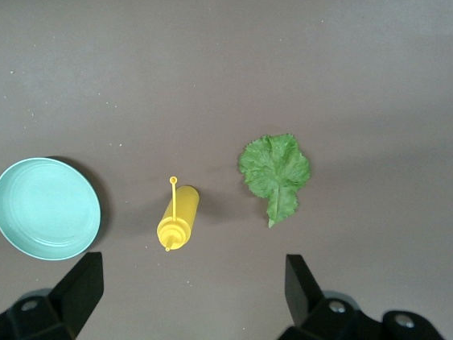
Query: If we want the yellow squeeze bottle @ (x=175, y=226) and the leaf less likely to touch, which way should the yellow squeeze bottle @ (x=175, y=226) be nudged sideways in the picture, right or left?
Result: left
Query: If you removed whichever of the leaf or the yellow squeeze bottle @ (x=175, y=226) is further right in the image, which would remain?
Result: the yellow squeeze bottle
